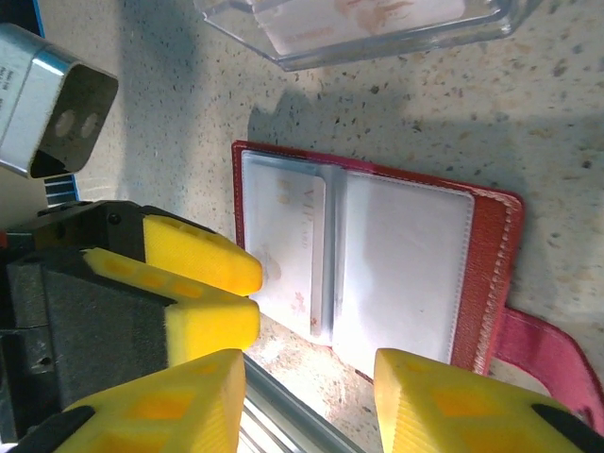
### Which way in the onboard image, up or down, gets the tool pointing at the pale card at [349, 15]?
up

### Determine the axial distance between the fingertips and the pale card at [349, 15]. Measure in m. Number only.
0.093

### Is the pale card at [349, 15] sitting left or right of the fingertips?
right

